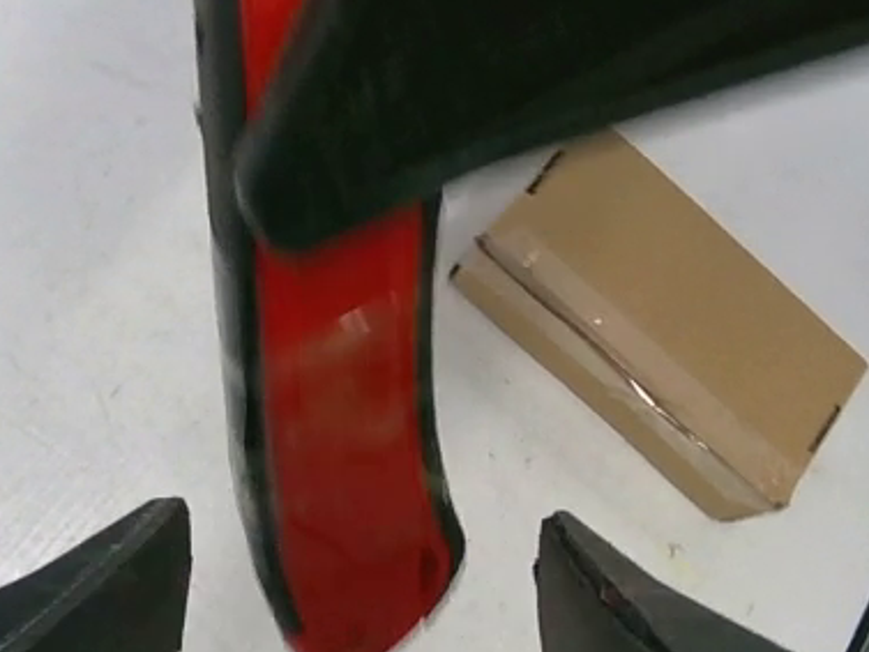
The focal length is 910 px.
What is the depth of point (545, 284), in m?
0.39
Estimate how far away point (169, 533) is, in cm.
13.5
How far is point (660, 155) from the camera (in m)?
0.49
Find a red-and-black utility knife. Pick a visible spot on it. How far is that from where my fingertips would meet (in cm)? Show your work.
Where the fingertips would meet: at (358, 529), depth ≈ 14.9 cm
Red-and-black utility knife: at (326, 328), depth ≈ 11.1 cm
Forward = object depth − fingertip depth = 11.1 − 14.9 = -3.8 cm
Right of the fingertips ≈ -0.3 cm
Down from the fingertips ≈ -2.9 cm
Straight-line distance = √(forward² + right² + down²) = √((-3.8)² + (-0.3)² + (-2.9)²) = 4.8 cm
